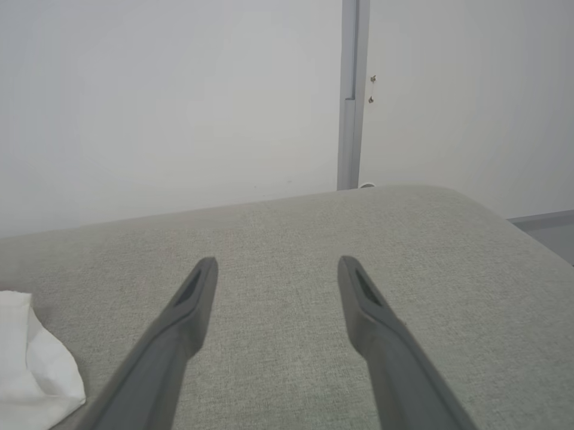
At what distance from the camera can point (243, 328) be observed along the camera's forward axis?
8.77 inches

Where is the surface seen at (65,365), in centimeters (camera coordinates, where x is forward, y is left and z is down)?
(19.1, 15.3, 10.4)

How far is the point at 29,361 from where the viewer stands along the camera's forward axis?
0.187m

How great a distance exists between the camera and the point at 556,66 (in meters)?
0.640

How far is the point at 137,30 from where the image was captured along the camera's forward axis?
16.35 inches

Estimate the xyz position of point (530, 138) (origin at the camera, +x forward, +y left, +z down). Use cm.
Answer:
(71.4, -57.6, -18.1)

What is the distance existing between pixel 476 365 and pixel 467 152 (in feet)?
2.075

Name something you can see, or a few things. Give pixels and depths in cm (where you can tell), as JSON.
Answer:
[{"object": "grey vertical strip", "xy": [348, 95]}, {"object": "pale wall", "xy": [127, 107], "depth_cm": 45.9}]

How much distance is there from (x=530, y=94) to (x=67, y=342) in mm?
910

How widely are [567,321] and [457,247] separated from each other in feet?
0.343

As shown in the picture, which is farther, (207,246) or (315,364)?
(207,246)

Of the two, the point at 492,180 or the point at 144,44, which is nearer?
the point at 144,44

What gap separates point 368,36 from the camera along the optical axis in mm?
537

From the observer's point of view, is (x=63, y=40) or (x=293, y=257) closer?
(x=293, y=257)

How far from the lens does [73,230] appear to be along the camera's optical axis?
37.4 cm

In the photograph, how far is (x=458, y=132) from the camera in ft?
2.206

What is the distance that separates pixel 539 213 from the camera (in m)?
0.838

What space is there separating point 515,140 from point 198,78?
721 mm
